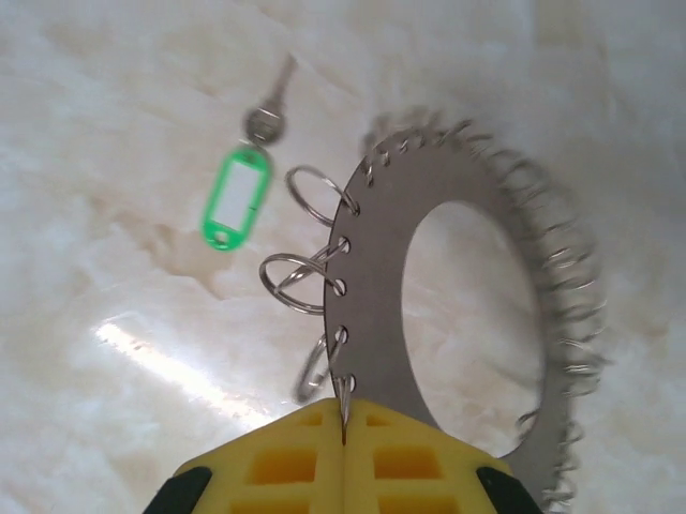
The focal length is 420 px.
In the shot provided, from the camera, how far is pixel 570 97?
187mm

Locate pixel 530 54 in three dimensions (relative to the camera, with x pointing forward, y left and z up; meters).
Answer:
(0.186, -0.083, 0.092)

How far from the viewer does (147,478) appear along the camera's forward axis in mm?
214

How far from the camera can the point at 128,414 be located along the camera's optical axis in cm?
21.1

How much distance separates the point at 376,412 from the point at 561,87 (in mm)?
175

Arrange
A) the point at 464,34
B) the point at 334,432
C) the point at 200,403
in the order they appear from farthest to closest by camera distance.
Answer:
the point at 200,403
the point at 464,34
the point at 334,432

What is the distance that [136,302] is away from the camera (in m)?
0.205

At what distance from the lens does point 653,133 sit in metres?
0.187

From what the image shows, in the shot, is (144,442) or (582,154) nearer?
(582,154)

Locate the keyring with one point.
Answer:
[370, 278]

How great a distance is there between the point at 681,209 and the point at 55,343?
30.5cm

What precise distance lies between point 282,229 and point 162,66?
0.306ft

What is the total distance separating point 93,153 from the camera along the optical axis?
0.198 m

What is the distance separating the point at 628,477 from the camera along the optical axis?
20.3 cm

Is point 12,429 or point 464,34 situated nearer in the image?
point 464,34

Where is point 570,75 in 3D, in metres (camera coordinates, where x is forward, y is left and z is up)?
(0.186, -0.101, 0.083)

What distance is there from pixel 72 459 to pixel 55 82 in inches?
7.37

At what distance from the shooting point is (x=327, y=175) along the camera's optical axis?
0.195 metres
